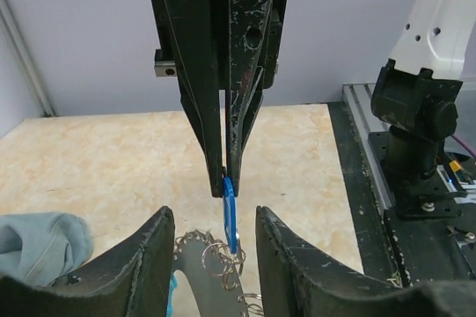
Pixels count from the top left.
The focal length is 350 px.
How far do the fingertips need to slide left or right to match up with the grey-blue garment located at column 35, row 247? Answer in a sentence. Laterally, the grey-blue garment located at column 35, row 247 lies away from the gripper tips by 19.8 centimeters left.
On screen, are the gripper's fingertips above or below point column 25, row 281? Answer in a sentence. In the picture, the gripper's fingertips are above point column 25, row 281.
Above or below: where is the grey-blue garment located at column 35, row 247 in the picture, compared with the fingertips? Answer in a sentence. The grey-blue garment located at column 35, row 247 appears below the fingertips in the picture.
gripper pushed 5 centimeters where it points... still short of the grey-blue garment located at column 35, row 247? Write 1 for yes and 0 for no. 1
